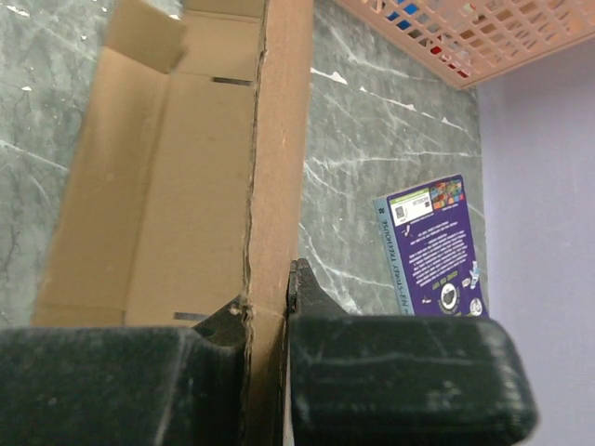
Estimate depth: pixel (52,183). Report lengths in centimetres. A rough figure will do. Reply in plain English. The distance from the camera to pixel (52,183) comes out to 23 cm.
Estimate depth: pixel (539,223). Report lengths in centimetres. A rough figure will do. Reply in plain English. The distance from the camera to pixel (539,223) comes out to 49 cm.
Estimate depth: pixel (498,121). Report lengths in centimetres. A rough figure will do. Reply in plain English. The distance from the camera to pixel (498,121) comes out to 55 cm.
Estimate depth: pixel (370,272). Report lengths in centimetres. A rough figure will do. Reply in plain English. The distance from the camera to pixel (370,272) comes out to 38 cm.
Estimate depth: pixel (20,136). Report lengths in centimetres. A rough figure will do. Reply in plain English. The distance from the camera to pixel (20,136) comes out to 22 cm.
